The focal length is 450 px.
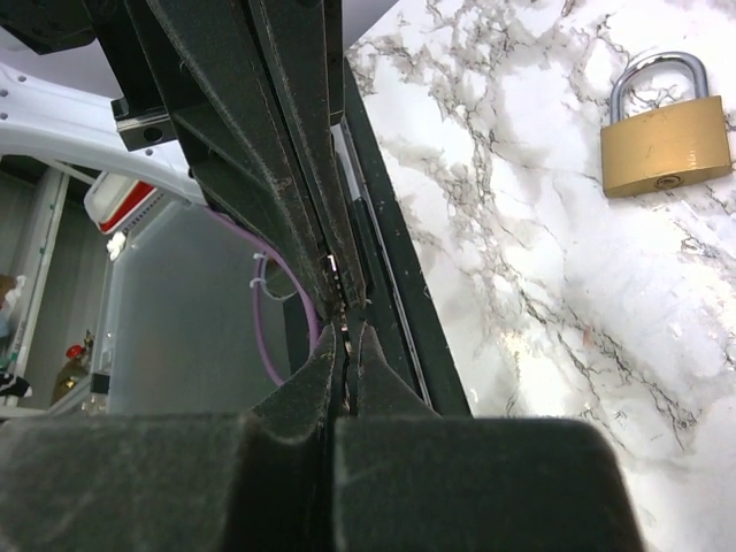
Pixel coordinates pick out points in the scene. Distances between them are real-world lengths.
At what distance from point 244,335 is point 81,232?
8.219ft

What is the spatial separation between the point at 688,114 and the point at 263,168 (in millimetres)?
278

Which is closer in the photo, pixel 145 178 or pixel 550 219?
pixel 550 219

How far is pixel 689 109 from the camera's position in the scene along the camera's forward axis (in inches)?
10.58

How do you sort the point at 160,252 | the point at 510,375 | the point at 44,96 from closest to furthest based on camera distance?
the point at 510,375, the point at 44,96, the point at 160,252

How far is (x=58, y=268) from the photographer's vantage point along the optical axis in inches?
90.27

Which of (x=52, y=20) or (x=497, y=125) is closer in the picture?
(x=52, y=20)

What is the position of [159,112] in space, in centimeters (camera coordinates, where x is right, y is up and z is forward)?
(-7.3, 5.7, 15.4)

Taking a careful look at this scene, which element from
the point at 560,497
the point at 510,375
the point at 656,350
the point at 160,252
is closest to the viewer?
the point at 560,497

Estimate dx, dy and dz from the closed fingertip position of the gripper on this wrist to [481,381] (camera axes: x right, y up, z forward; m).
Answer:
(0.083, -0.052, 0.165)

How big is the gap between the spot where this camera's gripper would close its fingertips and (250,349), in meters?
0.368

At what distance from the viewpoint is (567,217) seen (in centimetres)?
31.4

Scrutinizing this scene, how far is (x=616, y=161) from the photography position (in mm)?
288

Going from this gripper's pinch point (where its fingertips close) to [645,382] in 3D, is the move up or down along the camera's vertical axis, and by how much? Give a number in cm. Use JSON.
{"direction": "down", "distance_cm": 3.9}

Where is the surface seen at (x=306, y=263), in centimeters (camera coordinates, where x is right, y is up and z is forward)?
(-1.7, 0.4, 11.7)

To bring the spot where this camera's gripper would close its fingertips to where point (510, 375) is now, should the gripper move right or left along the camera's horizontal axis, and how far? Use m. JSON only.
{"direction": "right", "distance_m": 0.099}

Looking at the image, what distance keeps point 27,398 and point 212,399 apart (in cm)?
189.3

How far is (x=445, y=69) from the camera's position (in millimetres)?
448

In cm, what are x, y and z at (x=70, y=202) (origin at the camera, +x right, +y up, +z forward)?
(-169.6, 42.6, 252.3)

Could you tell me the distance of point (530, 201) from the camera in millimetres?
337

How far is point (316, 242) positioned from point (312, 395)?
0.043m

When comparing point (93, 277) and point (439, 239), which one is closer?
point (439, 239)

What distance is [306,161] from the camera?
0.114 meters

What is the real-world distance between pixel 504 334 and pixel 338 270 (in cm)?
22.2

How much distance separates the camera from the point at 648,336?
0.259 m

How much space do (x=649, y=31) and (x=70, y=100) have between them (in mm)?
441

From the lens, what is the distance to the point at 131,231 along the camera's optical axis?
849 millimetres
